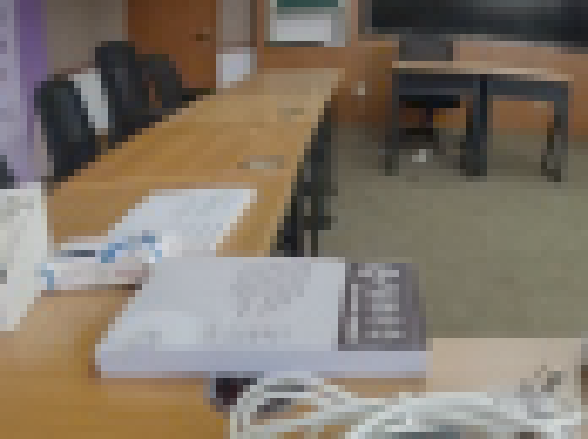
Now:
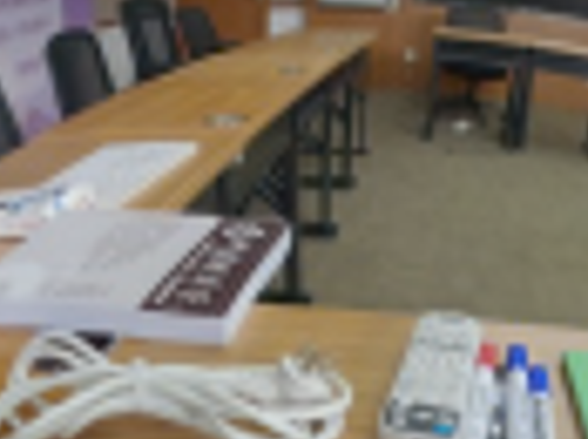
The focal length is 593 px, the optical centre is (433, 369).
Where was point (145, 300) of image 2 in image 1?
[337, 340]
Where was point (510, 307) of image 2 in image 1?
[508, 329]
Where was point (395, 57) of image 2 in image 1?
[346, 92]
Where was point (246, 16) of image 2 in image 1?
[196, 60]
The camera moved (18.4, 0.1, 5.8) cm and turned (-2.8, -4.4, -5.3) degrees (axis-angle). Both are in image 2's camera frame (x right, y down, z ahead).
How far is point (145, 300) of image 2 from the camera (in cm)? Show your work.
In image 1: (337, 340)
Lens distortion: too large to triangulate
Estimated depth ≈ 41.6 cm
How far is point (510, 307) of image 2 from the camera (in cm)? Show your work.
In image 1: (508, 329)
Lens distortion: small
With the camera's turn undone = (508, 329) rotated by (2.8, 4.4, 5.3) degrees = (560, 308)
Parallax in x = 560 − 510 = 50 px
Pixels from centre = 560 − 433 = 127 px
Depth = (focal length × move right − pixels from centre × move ahead) ÷ parallax = (593 × 18.4 − 127 × 5.8) ÷ 50 = (10911.2 − 736.6) ÷ 50 = 10174.6 ÷ 50 = 203.5 cm
